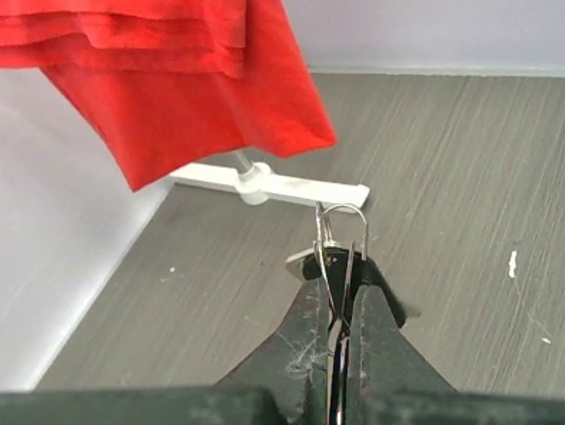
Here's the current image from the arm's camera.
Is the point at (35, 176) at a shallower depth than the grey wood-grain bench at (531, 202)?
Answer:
no
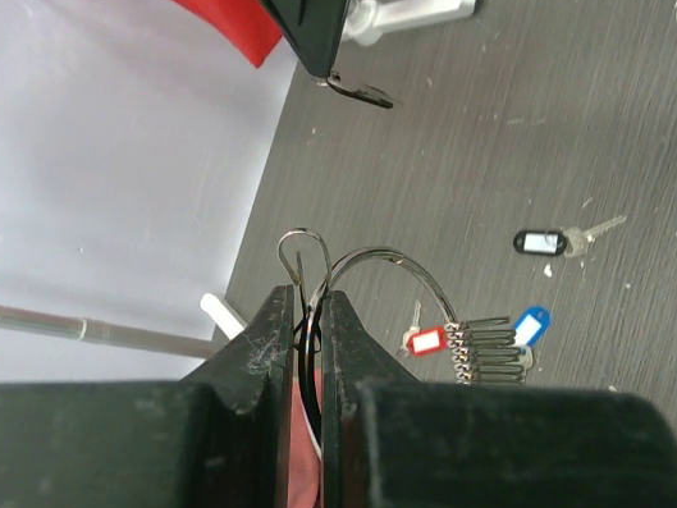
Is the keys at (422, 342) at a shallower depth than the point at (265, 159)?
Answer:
yes
